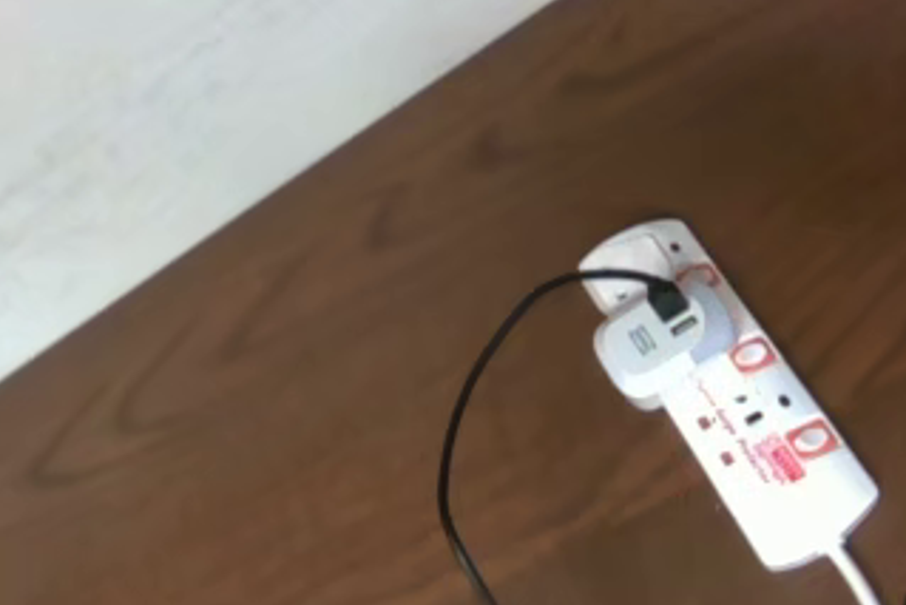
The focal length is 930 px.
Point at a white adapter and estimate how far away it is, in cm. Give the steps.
Position in the image: (711, 373)
Edges: (699, 463), (802, 387)
Apparent size = √((802 - 699)² + (463 - 387)²) = 128 px
True size ≈ 6.6 cm
Depth = focal length · true size / apparent size = 930 · 6.6 / 128 = 48.0 cm
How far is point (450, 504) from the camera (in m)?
0.558
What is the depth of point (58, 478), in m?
0.711
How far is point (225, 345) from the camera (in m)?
0.680
